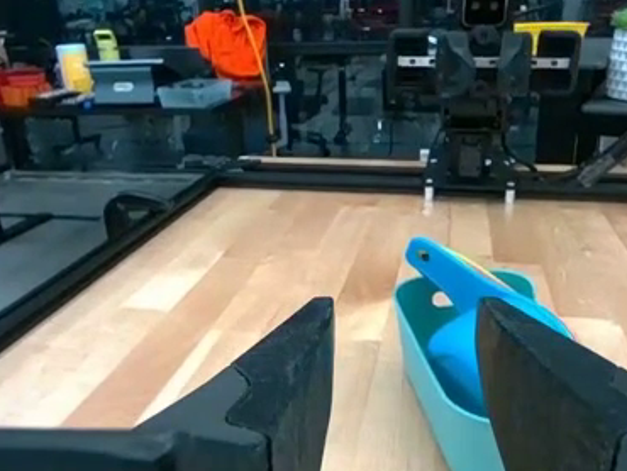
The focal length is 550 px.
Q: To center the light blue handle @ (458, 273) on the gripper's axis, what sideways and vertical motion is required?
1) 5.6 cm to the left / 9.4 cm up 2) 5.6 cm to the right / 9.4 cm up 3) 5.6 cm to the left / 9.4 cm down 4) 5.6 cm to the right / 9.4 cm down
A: 4)
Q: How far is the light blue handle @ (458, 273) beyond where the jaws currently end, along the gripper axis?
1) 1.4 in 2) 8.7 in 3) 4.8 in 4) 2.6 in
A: 2)
